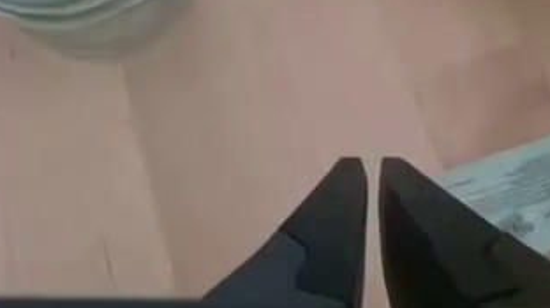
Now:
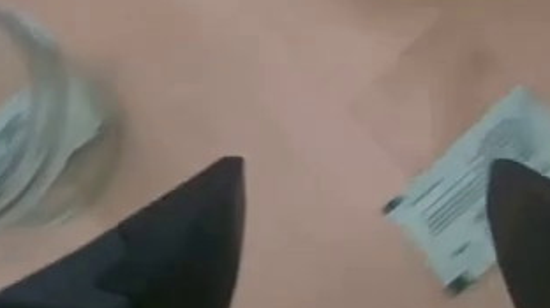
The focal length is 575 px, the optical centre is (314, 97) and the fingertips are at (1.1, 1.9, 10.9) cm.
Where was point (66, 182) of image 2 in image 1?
[117, 22]
